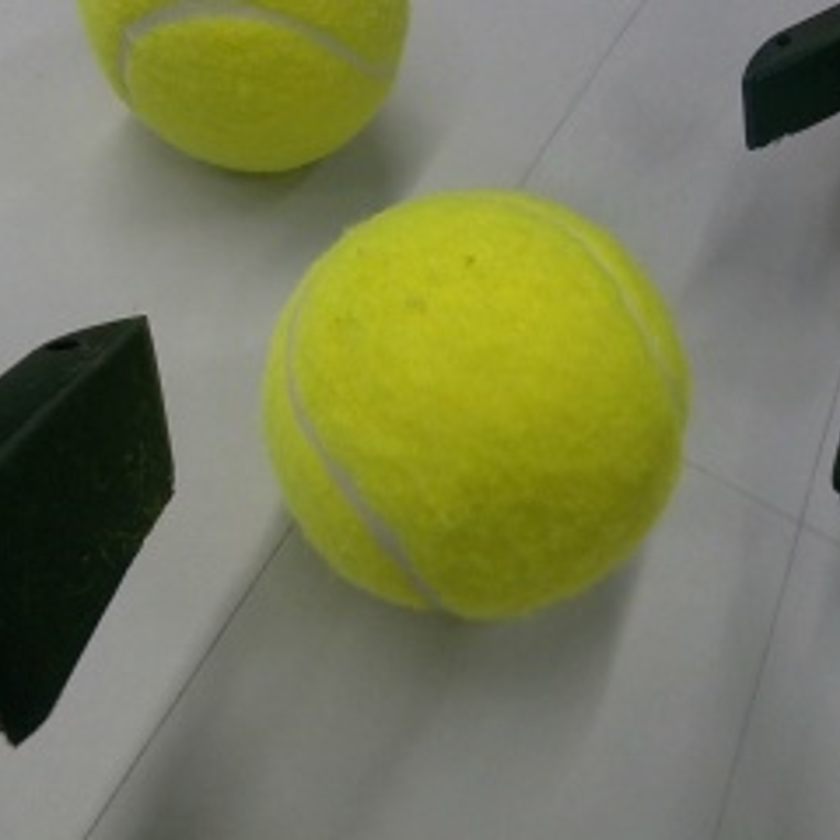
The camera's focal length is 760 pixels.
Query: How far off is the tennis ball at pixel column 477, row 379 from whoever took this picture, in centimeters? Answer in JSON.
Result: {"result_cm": 9.2}
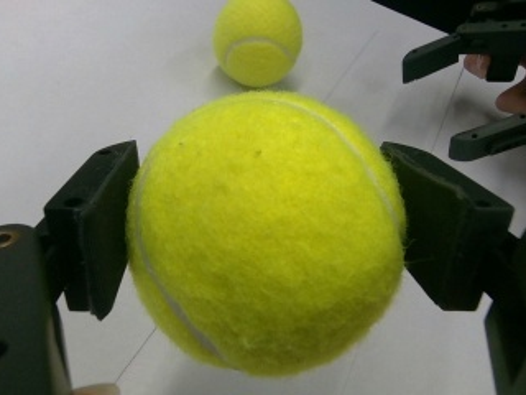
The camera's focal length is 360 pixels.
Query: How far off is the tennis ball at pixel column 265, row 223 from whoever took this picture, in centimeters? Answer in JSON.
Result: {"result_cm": 7.1}
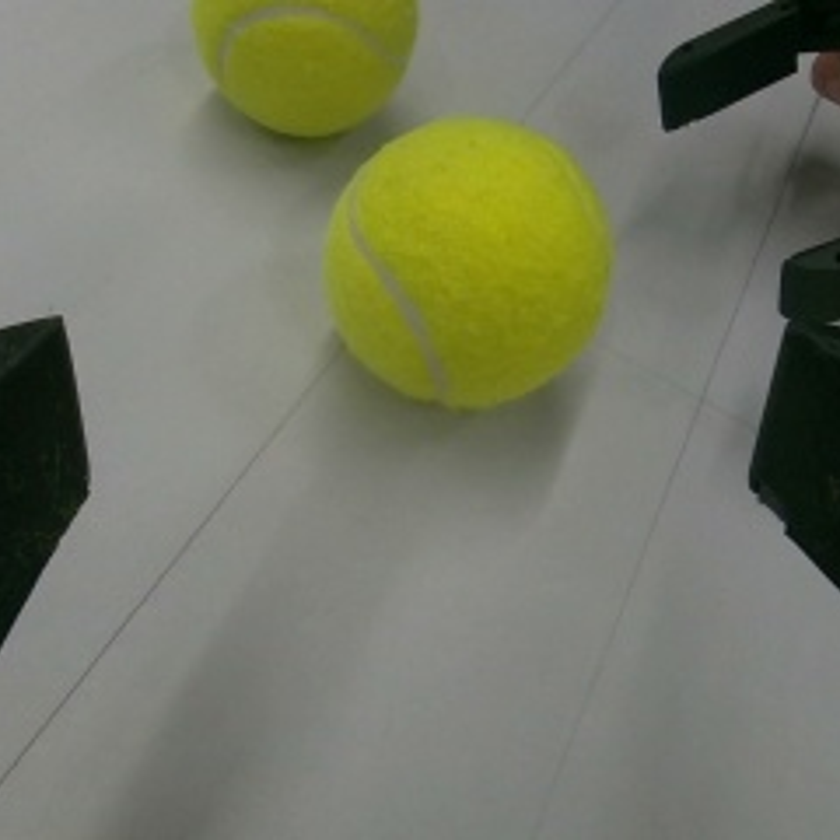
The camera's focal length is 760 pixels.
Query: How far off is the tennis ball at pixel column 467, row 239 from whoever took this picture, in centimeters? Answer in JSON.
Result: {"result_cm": 15.0}
